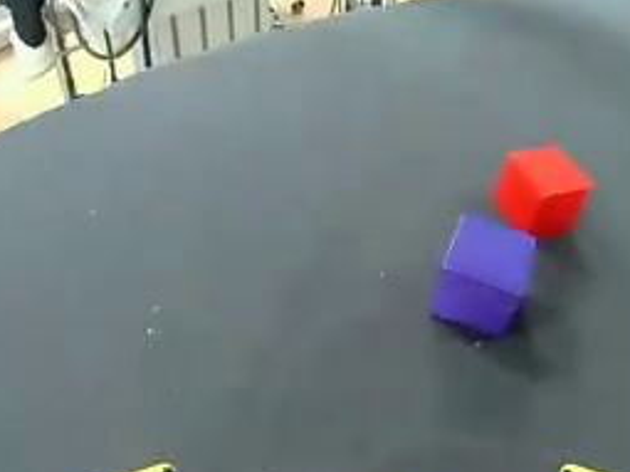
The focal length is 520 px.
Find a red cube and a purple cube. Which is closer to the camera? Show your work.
Red cube: pixel (544, 191), depth ≈ 20.9 cm
Purple cube: pixel (483, 285), depth ≈ 17.6 cm
Compare the depths: 17.6 < 20.9
Closer to the camera: purple cube
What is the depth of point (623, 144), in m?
0.30
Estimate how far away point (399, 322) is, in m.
0.20
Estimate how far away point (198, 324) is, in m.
0.19
